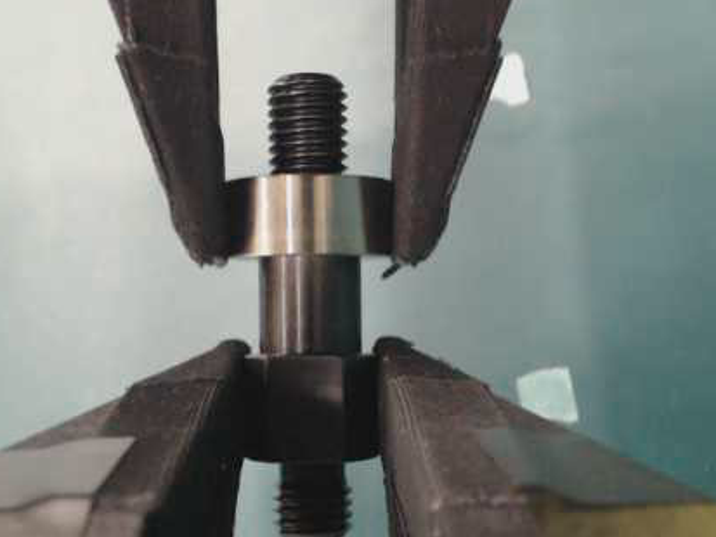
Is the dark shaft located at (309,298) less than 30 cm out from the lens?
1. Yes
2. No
1

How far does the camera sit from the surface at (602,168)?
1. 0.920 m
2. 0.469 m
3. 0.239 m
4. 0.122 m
3

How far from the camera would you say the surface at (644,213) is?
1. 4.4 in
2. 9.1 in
2

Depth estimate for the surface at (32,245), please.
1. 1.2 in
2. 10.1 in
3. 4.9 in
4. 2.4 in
2

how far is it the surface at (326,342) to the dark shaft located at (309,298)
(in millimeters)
7 mm

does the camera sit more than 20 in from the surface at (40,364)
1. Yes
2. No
2

